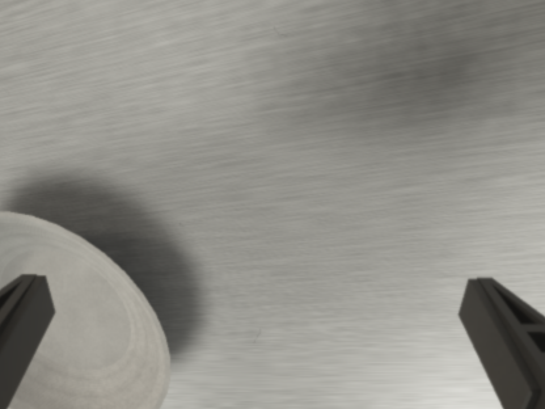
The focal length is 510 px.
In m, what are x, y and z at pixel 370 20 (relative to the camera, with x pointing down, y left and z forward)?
(-0.068, -0.036, 0.191)

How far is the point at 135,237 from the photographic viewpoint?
25.8 cm

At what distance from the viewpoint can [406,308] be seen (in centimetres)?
23.8

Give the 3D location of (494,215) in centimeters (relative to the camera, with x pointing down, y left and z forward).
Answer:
(0.5, -9.1, 21.0)

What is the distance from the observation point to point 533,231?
0.209 m

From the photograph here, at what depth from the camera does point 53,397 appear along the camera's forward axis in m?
0.304

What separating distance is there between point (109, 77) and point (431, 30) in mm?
135

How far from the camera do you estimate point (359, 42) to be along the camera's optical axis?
195 millimetres

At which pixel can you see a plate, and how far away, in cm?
[88,336], 29.0 cm

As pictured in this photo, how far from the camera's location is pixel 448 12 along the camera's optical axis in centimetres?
18.4

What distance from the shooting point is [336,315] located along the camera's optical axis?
24.9 cm

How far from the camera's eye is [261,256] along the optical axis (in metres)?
0.245
